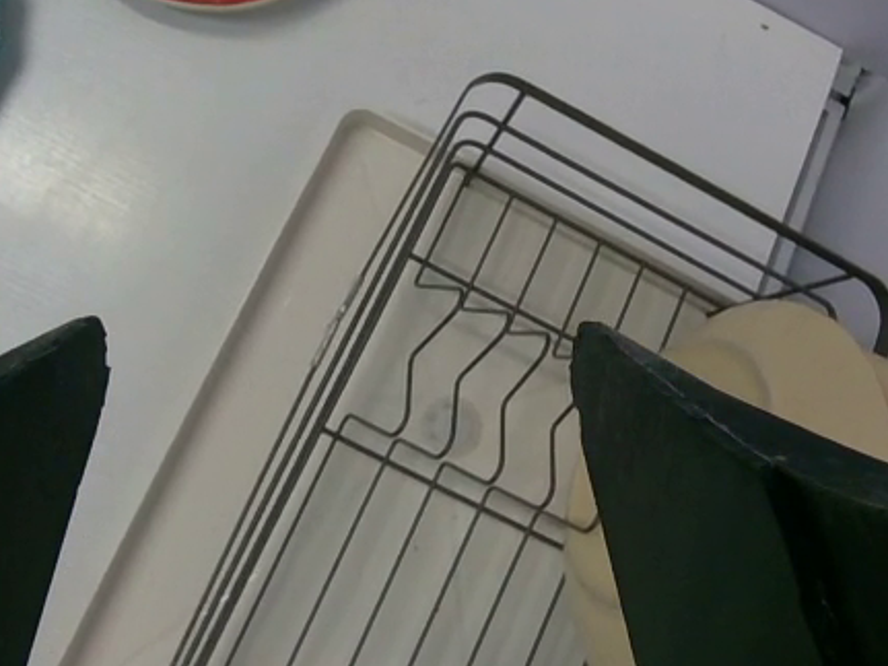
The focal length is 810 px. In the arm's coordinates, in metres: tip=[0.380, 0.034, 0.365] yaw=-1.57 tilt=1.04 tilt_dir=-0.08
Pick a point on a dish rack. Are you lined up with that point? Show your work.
Dish rack: at (382, 601)
Spot straight below the gripper: (282, 360)
Offset right in the image ≈ 0.059 m
Offset up in the image ≈ -0.134 m
Image right, in the arm's axes = (cos(yaw), sin(yaw)) = (cos(-1.57), sin(-1.57)) = (0.001, -1.000)
Image up, in the arm's axes = (-sin(yaw), cos(yaw)) = (1.000, 0.001)
Move = offset right × image right + offset up × image up = 0.059 × (0.001, -1.000) + (-0.134) × (1.000, 0.001) = (-0.134, -0.059) m
Target = tip + move = (0.380, 0.034) + (-0.134, -0.059) = (0.246, -0.025) m
Distance to move = √((-0.134)² + (-0.059)²) = 0.146 m
Lined up (within 0.02 m)? 0.146 ≥ 0.02, so no
